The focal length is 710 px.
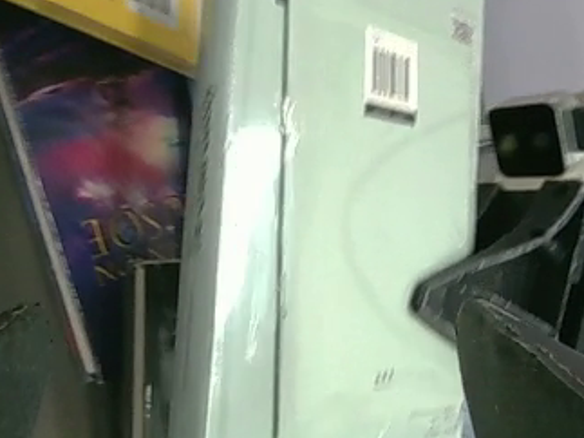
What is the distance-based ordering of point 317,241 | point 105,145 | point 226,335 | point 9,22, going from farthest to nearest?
point 105,145 > point 9,22 > point 317,241 > point 226,335

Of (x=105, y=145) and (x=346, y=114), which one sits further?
(x=105, y=145)

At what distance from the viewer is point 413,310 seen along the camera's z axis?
284 mm

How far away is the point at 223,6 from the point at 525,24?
82.5 cm

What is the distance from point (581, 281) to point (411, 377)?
4.36 inches

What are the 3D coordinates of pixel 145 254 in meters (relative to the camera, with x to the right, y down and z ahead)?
(-0.081, 0.019, 0.384)

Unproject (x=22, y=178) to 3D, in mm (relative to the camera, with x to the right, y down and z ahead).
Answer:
(-136, -20, 347)

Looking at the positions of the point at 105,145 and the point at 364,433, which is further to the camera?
the point at 105,145

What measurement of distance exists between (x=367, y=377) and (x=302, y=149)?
0.291ft

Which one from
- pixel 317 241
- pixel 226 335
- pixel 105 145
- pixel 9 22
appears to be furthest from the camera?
pixel 105 145

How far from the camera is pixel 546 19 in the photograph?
93.9 cm

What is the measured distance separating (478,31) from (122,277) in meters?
0.212

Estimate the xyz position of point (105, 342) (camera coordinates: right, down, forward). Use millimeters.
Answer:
(-95, 63, 354)

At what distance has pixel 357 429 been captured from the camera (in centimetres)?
25.9

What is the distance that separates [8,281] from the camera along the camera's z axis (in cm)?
33.6

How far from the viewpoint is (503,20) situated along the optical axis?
977mm

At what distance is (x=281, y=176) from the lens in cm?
23.5

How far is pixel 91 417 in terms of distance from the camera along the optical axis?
356 mm

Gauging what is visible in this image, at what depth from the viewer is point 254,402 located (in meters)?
0.225

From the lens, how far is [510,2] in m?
0.973

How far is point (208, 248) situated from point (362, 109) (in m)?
0.084

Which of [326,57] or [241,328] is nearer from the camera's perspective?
[241,328]

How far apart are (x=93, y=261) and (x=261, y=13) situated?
0.180 m
